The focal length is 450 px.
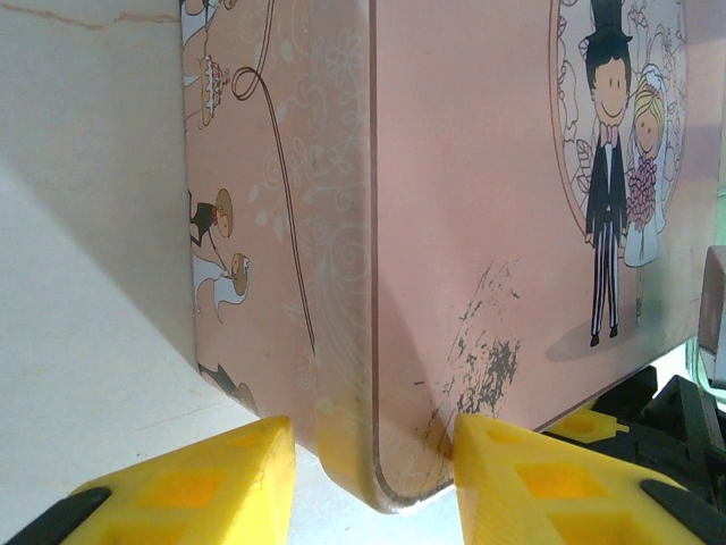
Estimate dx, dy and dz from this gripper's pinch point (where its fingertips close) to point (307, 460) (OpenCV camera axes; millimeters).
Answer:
(-23, 38, 78)

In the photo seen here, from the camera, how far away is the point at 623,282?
14.9 centimetres

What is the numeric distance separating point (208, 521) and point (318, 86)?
67mm

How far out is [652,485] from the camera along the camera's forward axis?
61 mm

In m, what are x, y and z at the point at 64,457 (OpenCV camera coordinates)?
(-0.081, 0.050, 0.119)

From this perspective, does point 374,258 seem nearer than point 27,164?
Yes

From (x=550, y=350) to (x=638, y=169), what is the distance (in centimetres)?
7.7

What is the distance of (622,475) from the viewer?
64mm

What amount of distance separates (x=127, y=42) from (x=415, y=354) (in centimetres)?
11.4

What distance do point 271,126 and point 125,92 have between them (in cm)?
5.7

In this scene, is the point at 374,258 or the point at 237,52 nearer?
the point at 374,258

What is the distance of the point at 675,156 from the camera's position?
17.5 cm

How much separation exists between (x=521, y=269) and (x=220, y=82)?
3.40 inches

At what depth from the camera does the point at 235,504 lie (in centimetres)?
6.0

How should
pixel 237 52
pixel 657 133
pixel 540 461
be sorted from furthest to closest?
1. pixel 657 133
2. pixel 237 52
3. pixel 540 461

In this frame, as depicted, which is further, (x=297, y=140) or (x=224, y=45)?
(x=224, y=45)

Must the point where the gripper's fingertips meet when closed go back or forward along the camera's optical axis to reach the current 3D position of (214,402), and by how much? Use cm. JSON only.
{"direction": "forward", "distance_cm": 5.2}

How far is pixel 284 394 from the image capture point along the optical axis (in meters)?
0.100

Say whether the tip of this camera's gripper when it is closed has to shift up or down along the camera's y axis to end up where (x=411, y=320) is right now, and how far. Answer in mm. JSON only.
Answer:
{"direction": "up", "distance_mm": 26}

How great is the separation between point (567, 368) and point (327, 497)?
4.37 inches

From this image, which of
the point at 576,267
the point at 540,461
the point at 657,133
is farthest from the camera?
the point at 657,133

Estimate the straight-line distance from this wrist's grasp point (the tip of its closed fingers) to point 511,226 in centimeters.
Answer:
5.6

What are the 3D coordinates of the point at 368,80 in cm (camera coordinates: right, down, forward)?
(0.1, -3.0, 7.0)

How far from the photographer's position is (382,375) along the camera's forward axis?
78 mm

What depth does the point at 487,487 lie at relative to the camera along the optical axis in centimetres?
6.8

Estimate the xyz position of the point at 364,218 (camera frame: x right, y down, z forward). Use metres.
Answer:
(0.000, -0.009, 0.072)

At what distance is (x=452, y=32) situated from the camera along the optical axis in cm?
8.1
